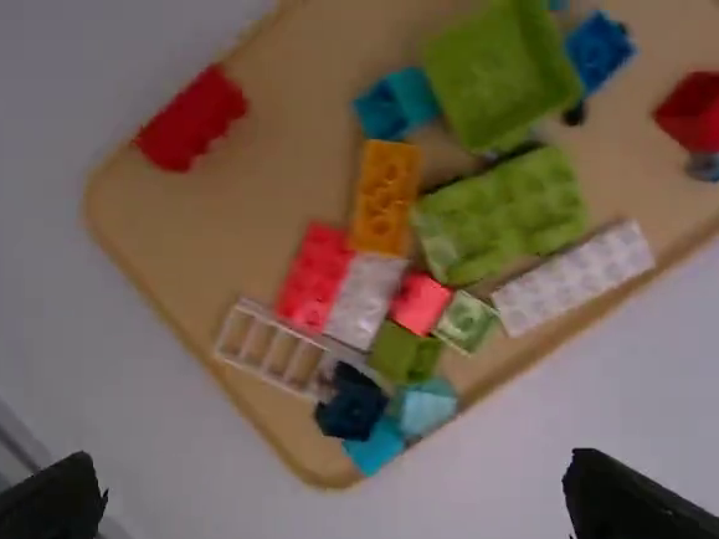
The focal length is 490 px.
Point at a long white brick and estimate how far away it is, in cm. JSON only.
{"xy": [573, 277], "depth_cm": 29.7}
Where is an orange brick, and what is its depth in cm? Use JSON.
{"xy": [384, 196], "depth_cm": 28.2}
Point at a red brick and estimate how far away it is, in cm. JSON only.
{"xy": [191, 117], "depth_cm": 27.1}
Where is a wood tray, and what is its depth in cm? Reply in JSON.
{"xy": [173, 200], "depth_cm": 31.0}
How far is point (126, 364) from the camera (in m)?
0.33
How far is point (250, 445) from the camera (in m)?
0.34
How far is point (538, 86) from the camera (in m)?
0.25
